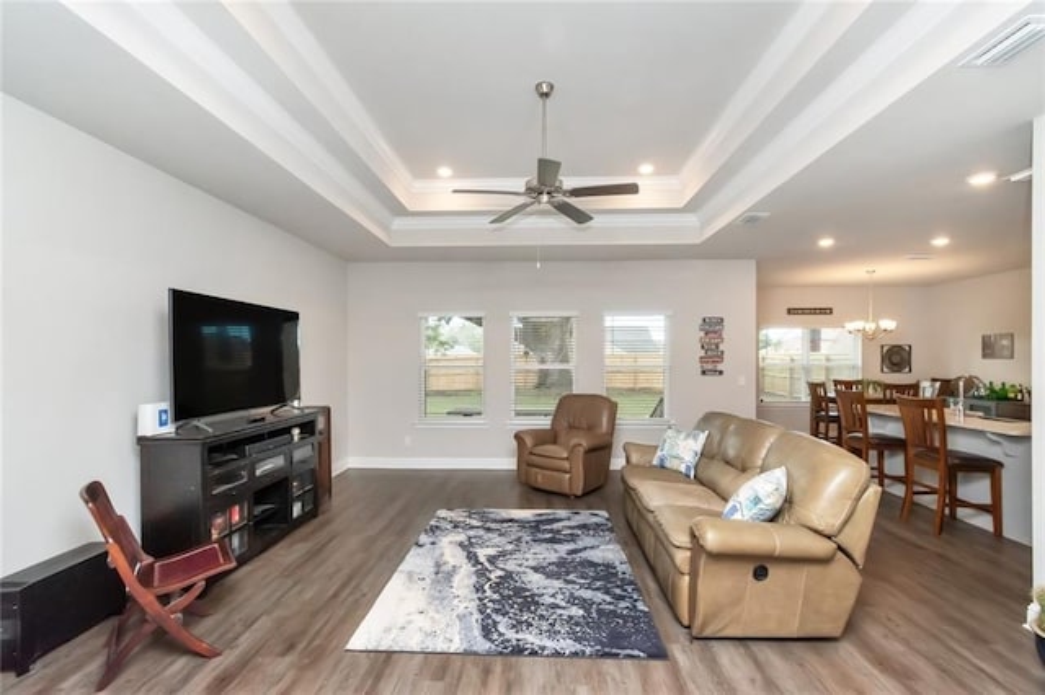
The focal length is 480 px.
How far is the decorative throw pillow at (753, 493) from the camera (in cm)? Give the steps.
Opposite edges: (728, 500), (786, 500)
Real span ≈ 31.4 cm
Span in pixels = 786 − 728 = 58 px
Depth = focal length × real span ÷ span in pixels = 480 × 31.4 ÷ 58 = 259.9 cm
